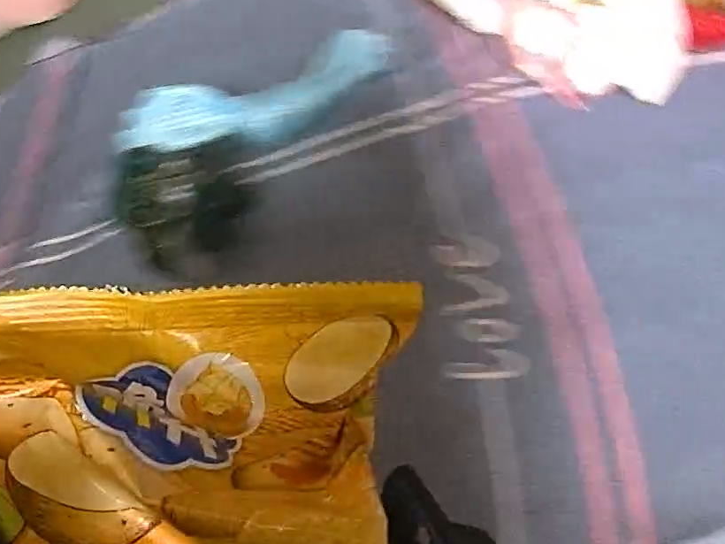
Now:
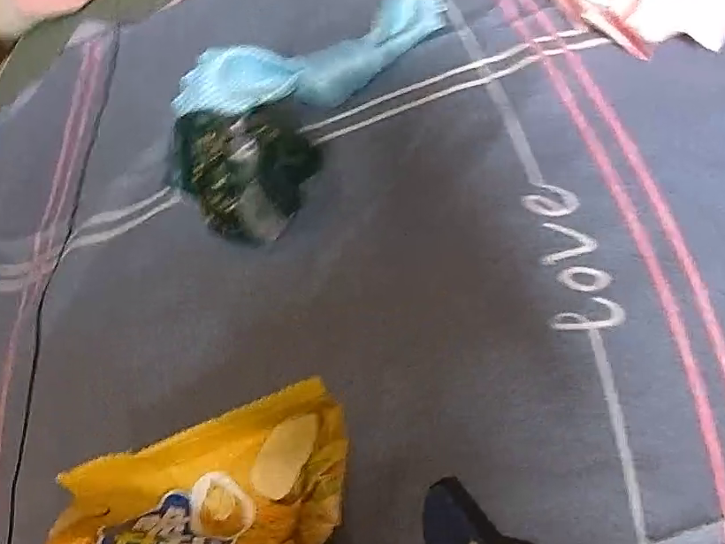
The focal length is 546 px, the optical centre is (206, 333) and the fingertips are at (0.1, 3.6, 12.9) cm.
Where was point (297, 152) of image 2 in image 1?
[229, 194]
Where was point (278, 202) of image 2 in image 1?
[208, 241]
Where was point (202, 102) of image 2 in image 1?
[144, 138]
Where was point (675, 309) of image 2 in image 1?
[579, 364]
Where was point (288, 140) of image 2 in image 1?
[223, 181]
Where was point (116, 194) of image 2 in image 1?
[67, 217]
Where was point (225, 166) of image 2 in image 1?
[158, 207]
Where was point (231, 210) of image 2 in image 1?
[165, 245]
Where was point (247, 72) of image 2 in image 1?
[189, 111]
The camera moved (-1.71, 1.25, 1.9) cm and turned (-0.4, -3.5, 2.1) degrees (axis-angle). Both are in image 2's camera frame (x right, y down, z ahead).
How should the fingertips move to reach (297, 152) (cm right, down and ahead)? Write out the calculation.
Match in image 1: (229, 194)
Lens distortion: too large to triangulate
Estimated depth ≈ 22.5 cm
Right of the camera ≈ 3.9 cm
Down from the camera ≈ -7.8 cm
Offset = (right, down, depth) − fingertips = (3.9, -7.8, 22.5) − (0.1, 3.6, 12.9) = (3.8, -11.4, 9.6) cm
Between the fingers? no
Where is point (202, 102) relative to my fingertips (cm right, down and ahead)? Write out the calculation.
Match in image 1: (144, 138)
Lens distortion: too large to triangulate
Estimated depth ≈ 26.7 cm
Right of the camera ≈ -0.2 cm
Down from the camera ≈ -12.1 cm
Offset = (right, down, depth) − fingertips = (-0.2, -12.1, 26.7) − (0.1, 3.6, 12.9) = (-0.3, -15.7, 13.8) cm
Between the fingers? no
